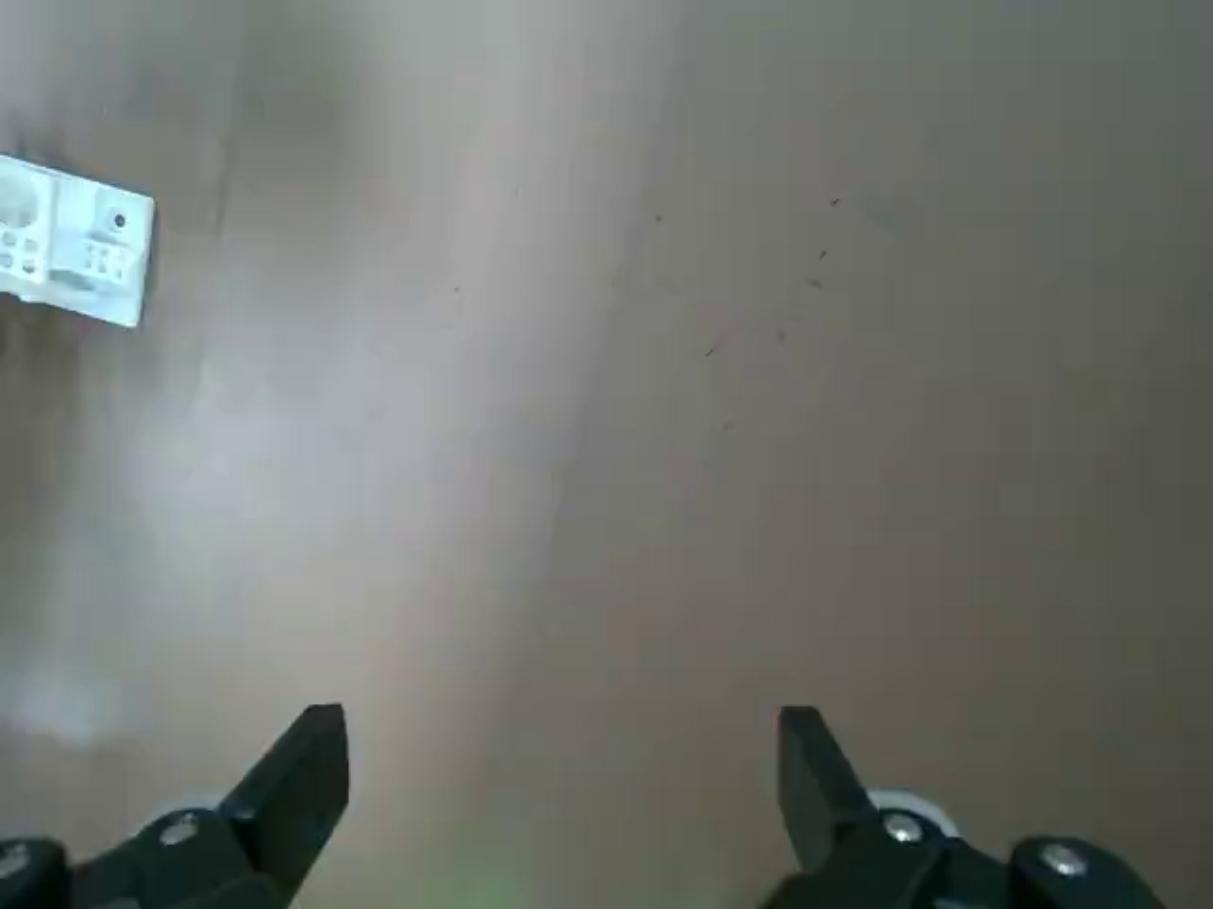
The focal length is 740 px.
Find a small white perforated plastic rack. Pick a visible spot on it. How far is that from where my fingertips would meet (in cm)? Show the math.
Where the fingertips would meet: at (568, 714), depth ≈ 15.6 cm
Small white perforated plastic rack: at (72, 231), depth ≈ 53.2 cm
Forward = object depth − fingertip depth = 53.2 − 15.6 = 37.6 cm
Right of the fingertips ≈ -38.3 cm
Down from the fingertips ≈ -22.0 cm
Distance = √(forward² + right² + down²) = √(37.6² + (-38.3)² + (-22.0)²) = 58.0 cm
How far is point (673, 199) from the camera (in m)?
0.519
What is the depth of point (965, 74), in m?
0.488
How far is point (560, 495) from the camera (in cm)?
56.9
